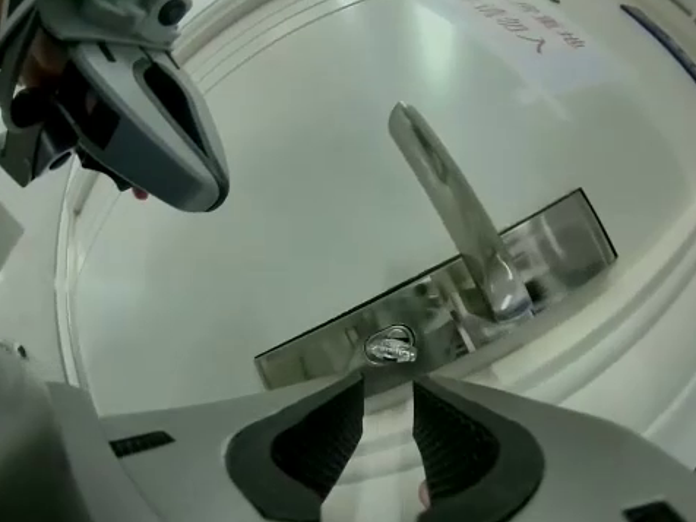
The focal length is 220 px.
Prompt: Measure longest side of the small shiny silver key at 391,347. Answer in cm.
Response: 3.9 centimeters

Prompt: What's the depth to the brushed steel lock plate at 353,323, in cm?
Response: 16.5 centimeters

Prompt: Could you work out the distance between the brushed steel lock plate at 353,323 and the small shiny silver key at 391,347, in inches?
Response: 1.3 inches

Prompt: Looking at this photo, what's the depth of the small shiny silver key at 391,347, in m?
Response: 0.155 meters

